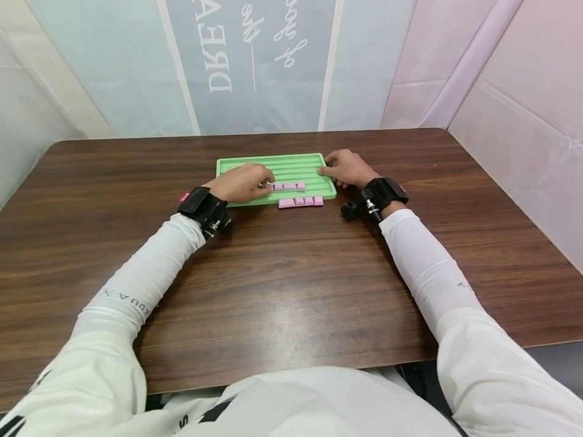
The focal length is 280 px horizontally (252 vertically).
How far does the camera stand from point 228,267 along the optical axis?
45.2 centimetres

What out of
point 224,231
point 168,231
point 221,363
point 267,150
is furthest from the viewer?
point 267,150

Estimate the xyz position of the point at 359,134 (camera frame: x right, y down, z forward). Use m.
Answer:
(0.179, -0.246, 0.738)

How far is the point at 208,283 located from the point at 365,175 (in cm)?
33.4

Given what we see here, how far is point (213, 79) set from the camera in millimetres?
594

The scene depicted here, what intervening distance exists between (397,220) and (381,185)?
2.80 inches

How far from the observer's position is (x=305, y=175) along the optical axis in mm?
583

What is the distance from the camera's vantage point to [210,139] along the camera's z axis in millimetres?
705

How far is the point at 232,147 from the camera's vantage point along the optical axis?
67.7 centimetres

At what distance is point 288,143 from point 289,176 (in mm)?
160

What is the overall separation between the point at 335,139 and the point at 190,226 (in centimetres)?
47.9

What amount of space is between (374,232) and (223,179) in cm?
28.3

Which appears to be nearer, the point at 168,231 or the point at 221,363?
the point at 221,363

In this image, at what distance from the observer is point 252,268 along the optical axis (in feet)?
1.483

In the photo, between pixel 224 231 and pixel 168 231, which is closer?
pixel 168 231

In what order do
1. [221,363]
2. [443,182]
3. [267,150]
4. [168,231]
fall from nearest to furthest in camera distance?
1. [221,363]
2. [168,231]
3. [443,182]
4. [267,150]

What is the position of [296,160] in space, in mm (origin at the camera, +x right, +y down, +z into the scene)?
(10, -143, 621)

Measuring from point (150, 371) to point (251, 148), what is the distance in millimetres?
524

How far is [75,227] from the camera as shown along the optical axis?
0.498 meters

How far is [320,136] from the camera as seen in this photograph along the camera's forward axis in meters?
0.734

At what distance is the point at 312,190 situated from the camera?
1.834 ft

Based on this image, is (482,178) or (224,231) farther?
(482,178)

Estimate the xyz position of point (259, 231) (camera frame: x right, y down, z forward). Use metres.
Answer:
(-0.058, 0.026, 0.503)
